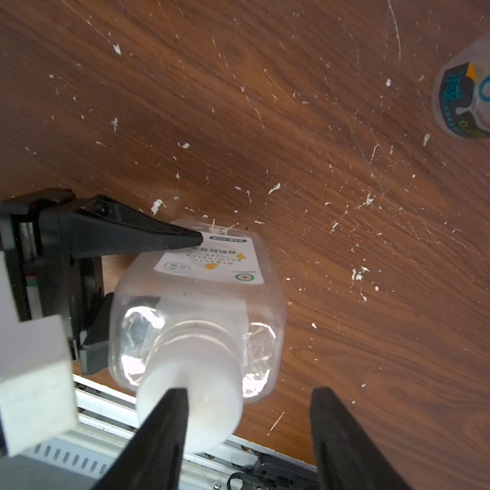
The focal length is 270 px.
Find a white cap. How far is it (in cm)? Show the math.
Pixel: (193, 363)
Endpoints: (148, 362), (239, 421)
Size in pixels = √((239 - 148)² + (421 - 362)²) = 108 px
True size ≈ 4.1 cm
Distance = focal length × true size / size in pixels = 270 × 4.1 / 108 = 10.2 cm
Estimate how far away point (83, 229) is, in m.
0.146
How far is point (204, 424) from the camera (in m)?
0.099
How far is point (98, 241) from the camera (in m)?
0.150
